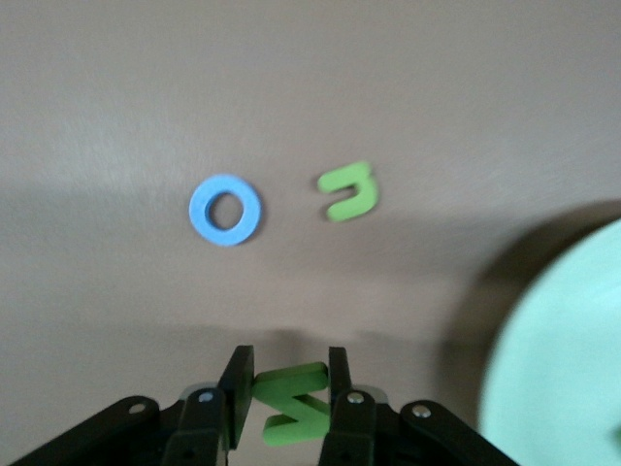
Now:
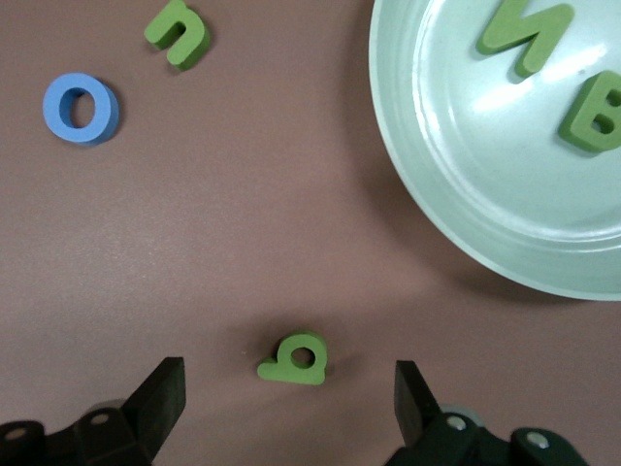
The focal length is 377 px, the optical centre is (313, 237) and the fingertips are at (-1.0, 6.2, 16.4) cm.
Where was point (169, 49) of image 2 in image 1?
[334, 203]
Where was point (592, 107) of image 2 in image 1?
out of view
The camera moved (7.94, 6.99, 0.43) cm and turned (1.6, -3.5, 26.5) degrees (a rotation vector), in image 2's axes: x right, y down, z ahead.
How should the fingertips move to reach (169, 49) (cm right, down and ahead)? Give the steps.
In image 1: (334, 203)
Lens distortion: small
With the camera's turn undone = (334, 203) rotated by (-1.6, 3.5, -26.5) degrees = (341, 202)
Shift in x = 341 - 169 = 172 px
Pixels from centre = 341 - 313 = 28 px
Depth = (focal length * move right - pixels from centre * move ahead) / shift = (377 * 7.94 - 28 * 0.43) / 172 = (2993.38 - 12.04) / 172 = 2981.34 / 172 = 17.3 cm
Right of the camera = (x - centre x) * depth / focal length = (169 - 313) * 17.3 / 377 = -6.6 cm
Down from the camera = (y - centre y) * depth / focal length = (49 - 237) * 17.3 / 377 = -8.6 cm
Offset = (right, down, depth) - fingertips = (-6.6, -8.6, 17.3) - (-1.0, 6.2, 16.4) = (-5.6, -14.8, 0.9) cm
Would the fingertips close on that exact spot? no
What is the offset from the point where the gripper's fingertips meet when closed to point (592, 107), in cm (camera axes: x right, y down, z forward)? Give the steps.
In image 1: out of view, so can't triangulate
Estimated depth: about 16.2 cm
Right of the camera = (x - centre x) * depth / focal length = (592 - 313) * 16.2 / 377 = 12.0 cm
Down from the camera = (y - centre y) * depth / focal length = (107 - 237) * 16.2 / 377 = -5.6 cm
Offset = (right, down, depth) - fingertips = (12.0, -5.6, 16.2) - (-1.0, 6.2, 16.4) = (13.0, -11.8, -0.2) cm
Would the fingertips close on that exact spot? no
